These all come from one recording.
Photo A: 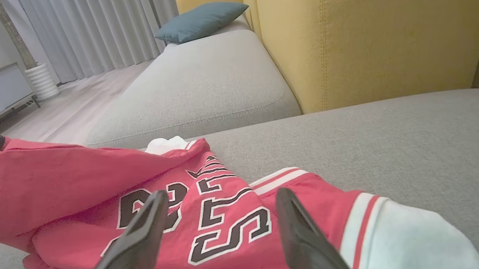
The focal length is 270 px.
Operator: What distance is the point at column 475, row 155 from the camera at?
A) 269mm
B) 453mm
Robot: A
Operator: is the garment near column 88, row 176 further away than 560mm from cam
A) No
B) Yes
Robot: A
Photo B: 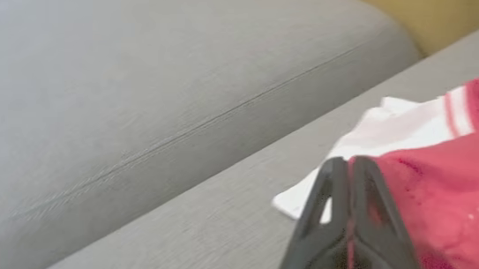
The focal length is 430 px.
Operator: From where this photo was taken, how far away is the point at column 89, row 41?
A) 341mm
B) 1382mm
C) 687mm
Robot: C
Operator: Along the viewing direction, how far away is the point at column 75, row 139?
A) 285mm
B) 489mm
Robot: B
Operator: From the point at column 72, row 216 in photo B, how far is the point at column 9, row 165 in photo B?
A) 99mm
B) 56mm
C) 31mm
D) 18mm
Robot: A
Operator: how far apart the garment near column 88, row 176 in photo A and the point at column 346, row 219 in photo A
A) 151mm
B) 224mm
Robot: B
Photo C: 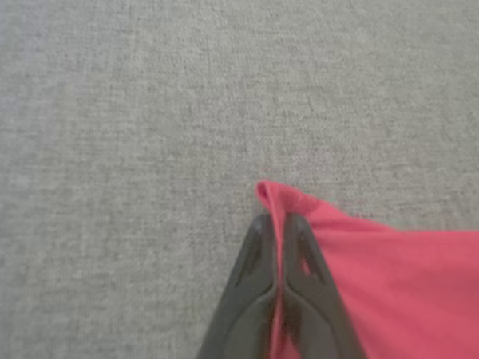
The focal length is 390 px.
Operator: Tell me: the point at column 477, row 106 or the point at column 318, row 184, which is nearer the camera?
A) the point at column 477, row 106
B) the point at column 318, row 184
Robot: B
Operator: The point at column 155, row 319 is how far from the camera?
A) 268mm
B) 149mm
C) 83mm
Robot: C
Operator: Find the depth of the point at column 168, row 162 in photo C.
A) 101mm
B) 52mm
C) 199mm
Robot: A
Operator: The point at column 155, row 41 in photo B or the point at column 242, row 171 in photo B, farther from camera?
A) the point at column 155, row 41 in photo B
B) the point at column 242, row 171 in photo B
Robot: A
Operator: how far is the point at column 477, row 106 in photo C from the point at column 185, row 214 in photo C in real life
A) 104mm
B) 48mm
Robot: A
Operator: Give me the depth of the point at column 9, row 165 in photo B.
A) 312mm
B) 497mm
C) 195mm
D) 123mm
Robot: B
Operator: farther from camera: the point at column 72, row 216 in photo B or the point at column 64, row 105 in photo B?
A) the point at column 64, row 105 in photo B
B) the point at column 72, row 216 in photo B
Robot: A
